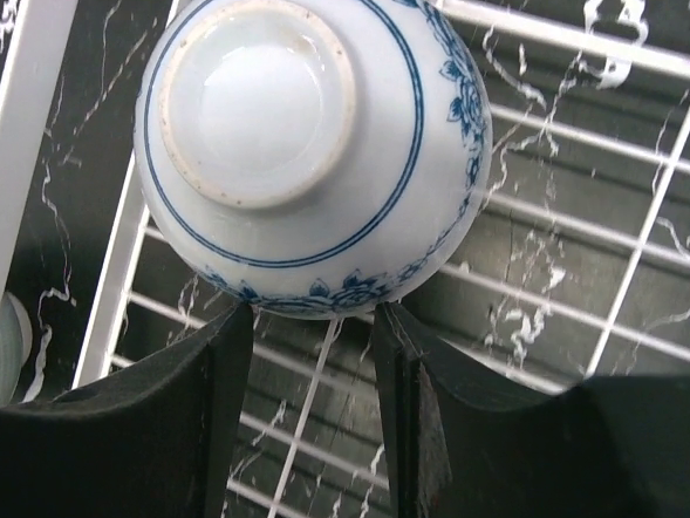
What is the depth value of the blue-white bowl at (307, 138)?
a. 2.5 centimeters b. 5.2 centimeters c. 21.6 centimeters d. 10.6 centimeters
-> d
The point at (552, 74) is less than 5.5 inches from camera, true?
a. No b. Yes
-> a
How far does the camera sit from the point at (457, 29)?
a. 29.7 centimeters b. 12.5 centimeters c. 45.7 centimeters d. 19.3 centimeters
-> d
